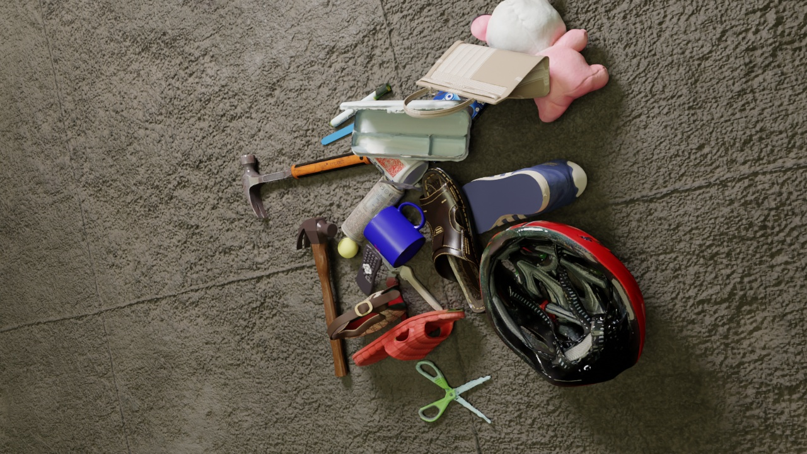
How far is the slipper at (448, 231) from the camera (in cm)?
99.1
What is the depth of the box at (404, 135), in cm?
94.8
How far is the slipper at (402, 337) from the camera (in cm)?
105.1
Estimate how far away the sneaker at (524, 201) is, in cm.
95.3
